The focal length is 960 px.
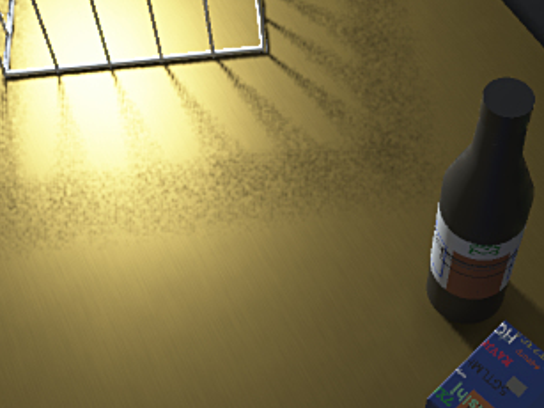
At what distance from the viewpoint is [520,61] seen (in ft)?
2.83

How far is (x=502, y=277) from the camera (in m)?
0.67

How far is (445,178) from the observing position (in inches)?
24.62

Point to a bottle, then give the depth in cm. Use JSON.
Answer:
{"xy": [482, 208], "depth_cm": 60.1}

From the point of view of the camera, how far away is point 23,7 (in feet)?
3.06

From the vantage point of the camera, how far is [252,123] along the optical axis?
2.758 feet

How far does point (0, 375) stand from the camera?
2.376 feet

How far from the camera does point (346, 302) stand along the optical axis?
740 mm
